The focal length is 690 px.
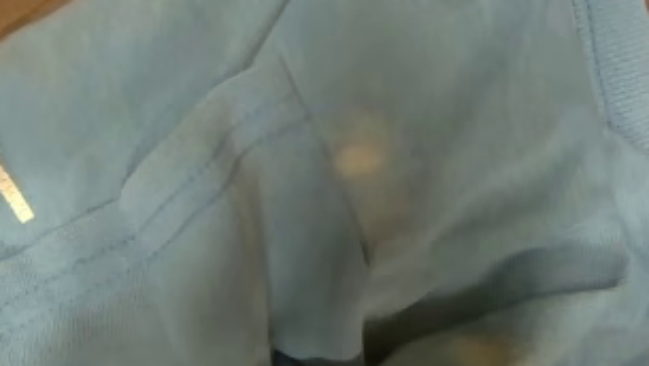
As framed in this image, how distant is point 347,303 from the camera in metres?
0.160

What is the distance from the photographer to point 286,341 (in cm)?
15.8

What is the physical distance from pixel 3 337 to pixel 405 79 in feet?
0.350

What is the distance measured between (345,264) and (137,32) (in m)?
0.069

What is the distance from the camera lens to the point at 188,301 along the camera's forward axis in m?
0.150

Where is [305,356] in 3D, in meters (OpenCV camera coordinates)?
(-0.005, 0.040, 0.159)

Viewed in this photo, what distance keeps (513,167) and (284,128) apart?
5.3 cm

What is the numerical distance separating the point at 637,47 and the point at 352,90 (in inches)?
2.80

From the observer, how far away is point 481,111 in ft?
0.524

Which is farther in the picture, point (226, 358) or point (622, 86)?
point (622, 86)

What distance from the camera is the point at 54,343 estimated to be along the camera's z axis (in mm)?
148

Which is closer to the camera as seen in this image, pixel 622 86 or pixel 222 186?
pixel 222 186

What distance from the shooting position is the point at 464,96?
159 millimetres

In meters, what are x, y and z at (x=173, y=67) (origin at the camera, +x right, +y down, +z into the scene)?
(-0.032, -0.024, 0.145)

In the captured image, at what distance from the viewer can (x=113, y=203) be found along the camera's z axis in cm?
14.8

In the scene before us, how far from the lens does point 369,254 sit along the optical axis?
6.40 inches

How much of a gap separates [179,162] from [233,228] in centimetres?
1.9

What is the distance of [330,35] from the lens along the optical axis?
155 millimetres

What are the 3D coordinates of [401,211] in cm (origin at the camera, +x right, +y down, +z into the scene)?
(1.7, 0.7, 16.3)

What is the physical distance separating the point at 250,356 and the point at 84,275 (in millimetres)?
41
